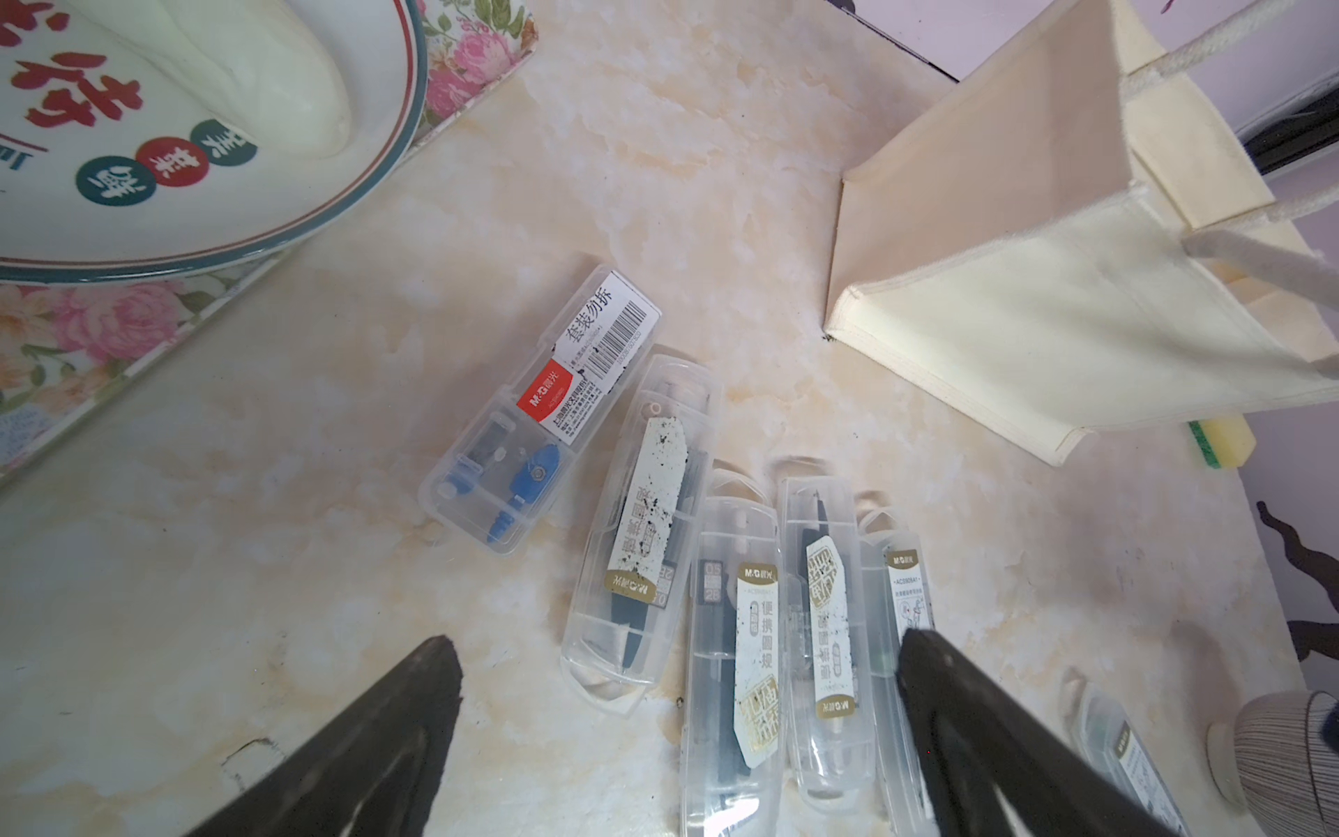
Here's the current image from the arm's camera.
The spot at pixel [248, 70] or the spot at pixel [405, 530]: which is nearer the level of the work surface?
The spot at pixel [405, 530].
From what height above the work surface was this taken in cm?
~20.4 cm.
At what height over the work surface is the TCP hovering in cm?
~10.8 cm.
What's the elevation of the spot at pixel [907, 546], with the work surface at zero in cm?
~1.6 cm.
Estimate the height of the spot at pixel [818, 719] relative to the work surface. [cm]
~1.7 cm.
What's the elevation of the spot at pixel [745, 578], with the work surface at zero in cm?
~1.7 cm.
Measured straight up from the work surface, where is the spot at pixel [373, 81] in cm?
~2.1 cm.
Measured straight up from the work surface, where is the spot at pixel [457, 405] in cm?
~0.0 cm.
